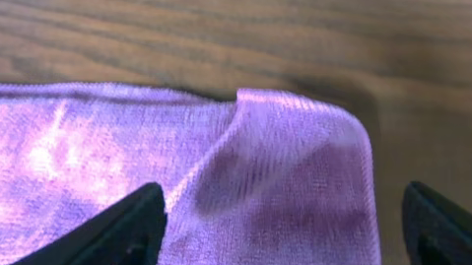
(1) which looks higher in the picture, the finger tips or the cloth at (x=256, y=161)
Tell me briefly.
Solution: The cloth at (x=256, y=161) is higher in the picture.
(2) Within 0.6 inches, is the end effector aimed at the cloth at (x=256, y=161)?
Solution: no
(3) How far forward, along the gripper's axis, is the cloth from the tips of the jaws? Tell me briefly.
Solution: About 2.2 inches, forward only.
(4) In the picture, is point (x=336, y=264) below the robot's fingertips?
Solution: Yes.
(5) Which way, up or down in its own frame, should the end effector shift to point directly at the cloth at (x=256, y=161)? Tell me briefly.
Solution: It's down in the gripper's frame.
